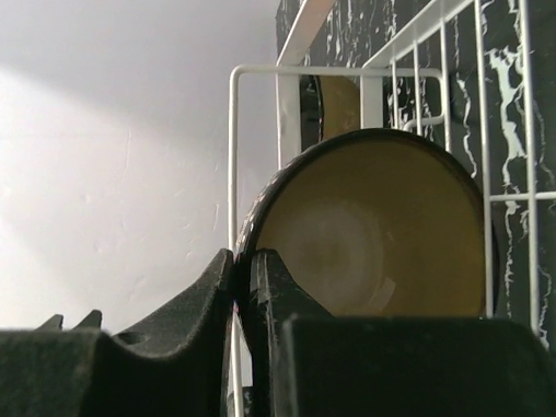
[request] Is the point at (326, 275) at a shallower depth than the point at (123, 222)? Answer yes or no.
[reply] Yes
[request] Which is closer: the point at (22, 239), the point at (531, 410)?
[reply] In this photo, of the point at (22, 239) and the point at (531, 410), the one closer to the camera is the point at (531, 410).
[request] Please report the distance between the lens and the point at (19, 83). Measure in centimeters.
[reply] Relative to the camera, the point at (19, 83) sits at a depth of 86.7 centimetres.
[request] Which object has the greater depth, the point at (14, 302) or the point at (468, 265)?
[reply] Given the point at (14, 302) and the point at (468, 265), the farther one from the lens is the point at (14, 302).
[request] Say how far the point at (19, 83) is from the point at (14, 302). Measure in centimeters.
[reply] The point at (19, 83) and the point at (14, 302) are 45.3 centimetres apart.
